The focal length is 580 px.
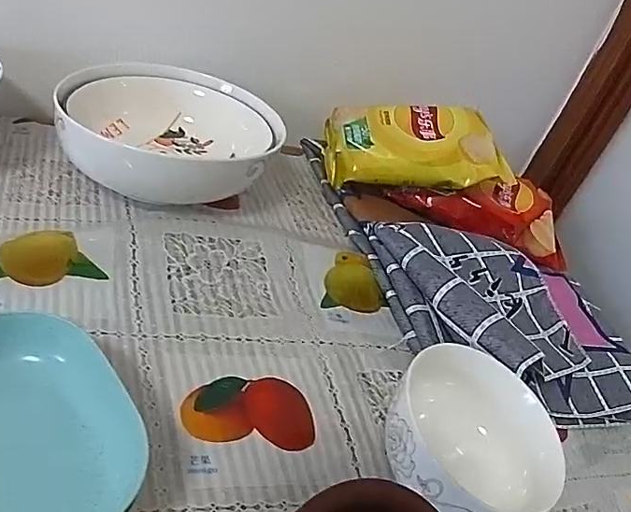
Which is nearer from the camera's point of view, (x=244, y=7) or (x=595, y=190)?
(x=244, y=7)

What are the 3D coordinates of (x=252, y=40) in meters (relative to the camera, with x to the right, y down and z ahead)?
(-0.056, -0.229, 0.572)

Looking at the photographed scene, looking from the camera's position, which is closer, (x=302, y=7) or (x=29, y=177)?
(x=29, y=177)

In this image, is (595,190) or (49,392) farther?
(595,190)

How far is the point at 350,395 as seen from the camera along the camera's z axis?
37.6cm

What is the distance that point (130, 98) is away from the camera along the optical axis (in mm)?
520

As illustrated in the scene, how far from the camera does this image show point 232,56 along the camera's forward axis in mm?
575

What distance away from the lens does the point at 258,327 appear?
392 mm

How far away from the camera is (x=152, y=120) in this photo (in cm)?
53.3

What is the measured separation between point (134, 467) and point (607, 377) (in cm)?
43.5

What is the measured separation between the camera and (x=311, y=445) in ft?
1.09

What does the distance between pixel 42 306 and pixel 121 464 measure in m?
0.14

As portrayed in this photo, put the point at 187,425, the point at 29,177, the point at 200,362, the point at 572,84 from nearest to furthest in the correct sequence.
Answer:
the point at 187,425
the point at 200,362
the point at 29,177
the point at 572,84

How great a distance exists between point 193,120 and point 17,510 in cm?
40.9

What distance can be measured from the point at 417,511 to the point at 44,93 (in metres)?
0.54

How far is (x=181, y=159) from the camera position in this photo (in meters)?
0.40

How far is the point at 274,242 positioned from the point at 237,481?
217 millimetres

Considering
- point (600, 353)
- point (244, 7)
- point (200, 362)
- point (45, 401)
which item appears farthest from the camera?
point (244, 7)

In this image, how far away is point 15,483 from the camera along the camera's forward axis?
230 mm

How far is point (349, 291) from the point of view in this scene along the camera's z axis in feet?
1.53

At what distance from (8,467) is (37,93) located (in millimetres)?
411

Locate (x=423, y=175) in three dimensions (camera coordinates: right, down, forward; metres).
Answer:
(0.105, -0.083, 0.558)

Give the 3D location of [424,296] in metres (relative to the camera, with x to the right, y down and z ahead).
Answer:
(0.084, 0.029, 0.441)
